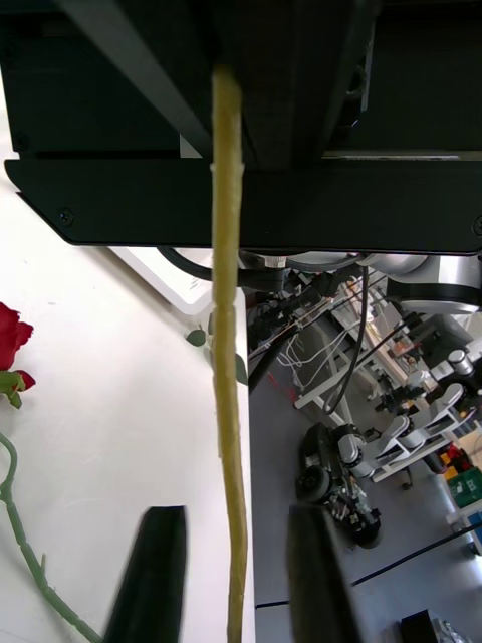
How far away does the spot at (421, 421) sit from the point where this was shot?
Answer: 217 centimeters.
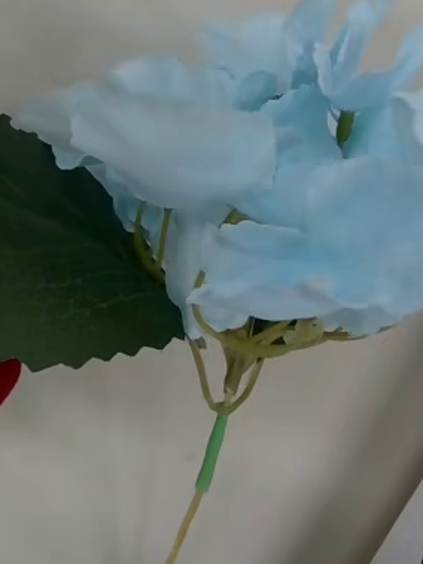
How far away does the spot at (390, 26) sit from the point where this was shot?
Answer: 21 centimeters.
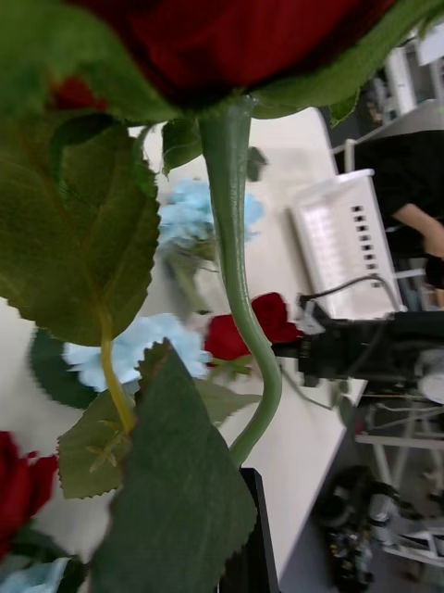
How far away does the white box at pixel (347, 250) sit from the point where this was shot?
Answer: 93 centimeters.
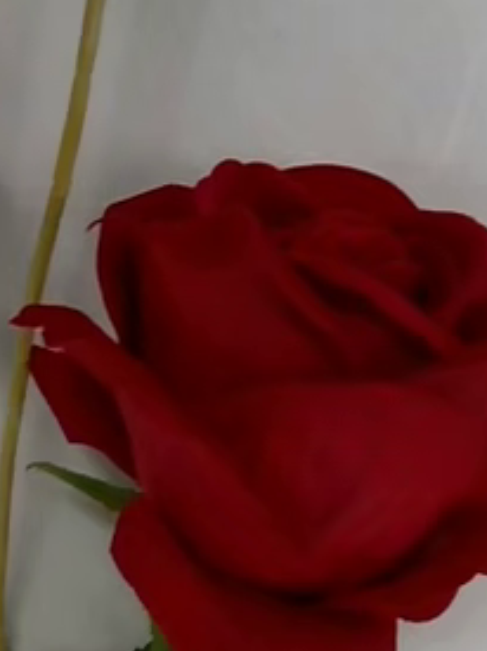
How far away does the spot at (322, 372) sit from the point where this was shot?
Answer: 13 centimeters.
